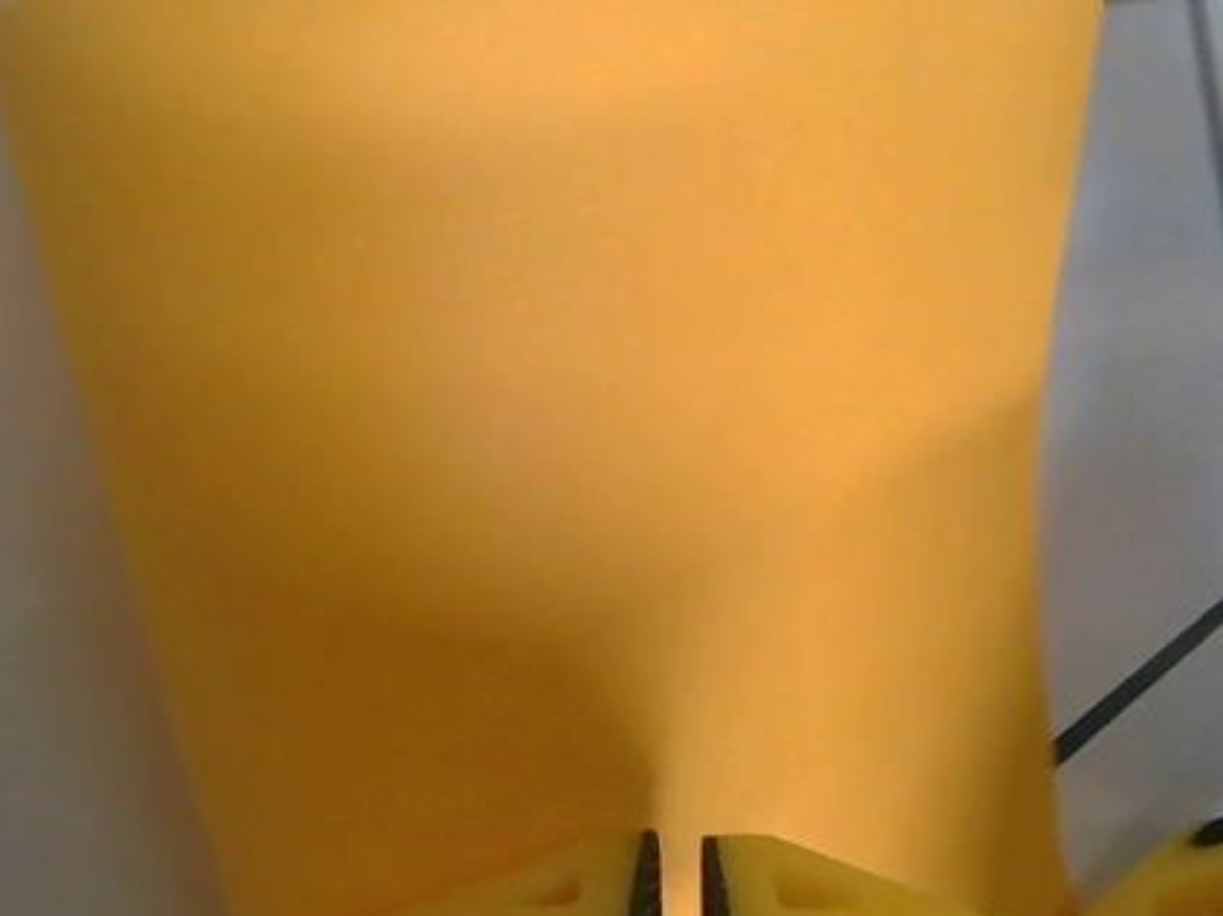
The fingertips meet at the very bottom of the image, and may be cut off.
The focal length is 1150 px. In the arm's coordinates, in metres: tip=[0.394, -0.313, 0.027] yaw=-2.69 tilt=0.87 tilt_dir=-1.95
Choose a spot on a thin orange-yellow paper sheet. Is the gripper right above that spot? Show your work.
Thin orange-yellow paper sheet: pixel (559, 281)
Spot straight below the gripper: (656, 877)
Error right in the image ≈ -0.014 m
Error up in the image ≈ 0.048 m
Image right, in the arm's axes = (cos(yaw), sin(yaw)) = (cos(-2.69), sin(-2.69)) = (-0.900, -0.436)
Image up, in the arm's axes = (-sin(yaw), cos(yaw)) = (0.436, -0.900)
Move = error right × image right + error up × image up = -0.014 × (-0.900, -0.436) + 0.048 × (0.436, -0.900) = (0.034, -0.037) m
Target = tip + move = (0.394, -0.313) + (0.034, -0.037) = (0.428, -0.350) m
Length of the move = √(0.034² + (-0.037)²) = 0.050 m
Lined up (within 0.02 m)? 0.050 ≥ 0.02, so no
